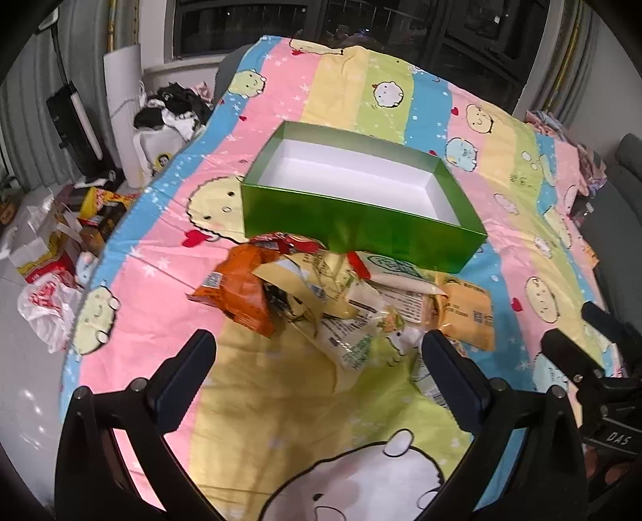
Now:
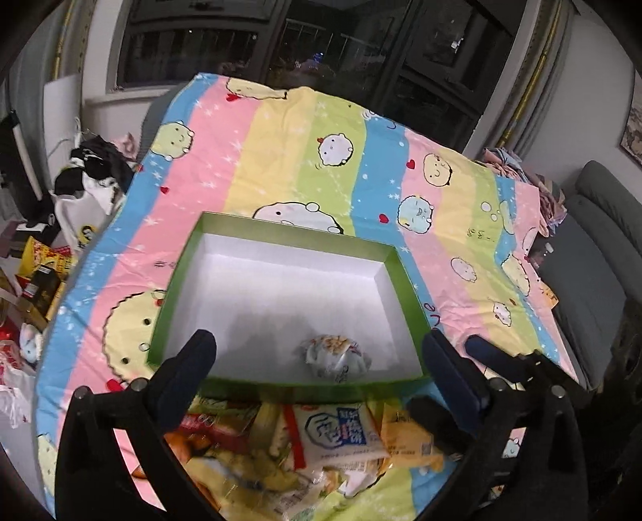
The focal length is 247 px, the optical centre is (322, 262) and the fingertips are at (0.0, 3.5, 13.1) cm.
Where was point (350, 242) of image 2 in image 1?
[405, 151]
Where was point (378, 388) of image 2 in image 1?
[430, 248]
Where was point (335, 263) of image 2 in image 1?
[392, 171]
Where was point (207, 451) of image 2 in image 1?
[279, 254]
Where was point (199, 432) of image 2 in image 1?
[274, 242]
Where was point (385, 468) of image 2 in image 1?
[440, 325]
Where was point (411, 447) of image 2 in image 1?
[464, 310]
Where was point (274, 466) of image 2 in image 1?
[337, 293]
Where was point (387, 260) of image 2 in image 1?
[436, 171]
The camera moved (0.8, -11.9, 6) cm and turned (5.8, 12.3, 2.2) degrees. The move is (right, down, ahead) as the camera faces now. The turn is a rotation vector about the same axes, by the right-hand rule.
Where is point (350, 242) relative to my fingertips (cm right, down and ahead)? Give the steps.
Same point in image 1: (405, 151)
Lens distortion: too large to triangulate
Depth ≈ 32.9 cm
Right of the camera = (x - centre x) × depth / focal length = (350 - 322) × 32.9 / 247 = 3.7 cm
Down from the camera = (y - centre y) × depth / focal length = (242 - 262) × 32.9 / 247 = -2.7 cm
From the fingertips = (right, down, depth) - fingertips = (3.7, -2.7, 32.9) - (0.0, 3.5, 13.1) = (3.7, -6.2, 19.8) cm
If I closed now, would that point be between the fingertips? no
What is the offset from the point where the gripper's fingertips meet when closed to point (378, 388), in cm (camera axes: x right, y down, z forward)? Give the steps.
Same point in image 1: (430, 248)
Lens distortion: too large to triangulate
Depth ≈ 19.4 cm
Right of the camera ≈ 5.1 cm
Down from the camera ≈ 11.2 cm
From the fingertips = (right, down, depth) - fingertips = (5.1, 11.2, 19.4) - (0.0, 3.5, 13.1) = (5.1, 7.7, 6.3) cm
If I closed now, would that point be between the fingertips? no
